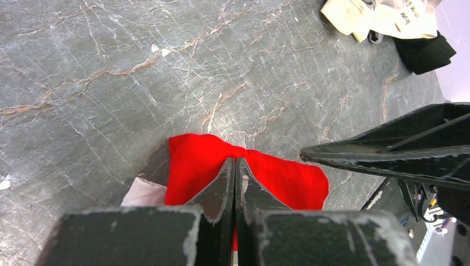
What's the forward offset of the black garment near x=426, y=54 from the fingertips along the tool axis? The black garment near x=426, y=54 is 27.1 centimeters ahead.
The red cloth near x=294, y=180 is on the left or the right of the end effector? Right, judging by the image.
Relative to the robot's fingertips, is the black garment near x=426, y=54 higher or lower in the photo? The black garment near x=426, y=54 is higher in the photo.
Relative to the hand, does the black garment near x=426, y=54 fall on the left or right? Hmm, right.
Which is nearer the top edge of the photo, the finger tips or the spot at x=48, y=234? The finger tips are nearer the top of the photo than the spot at x=48, y=234.
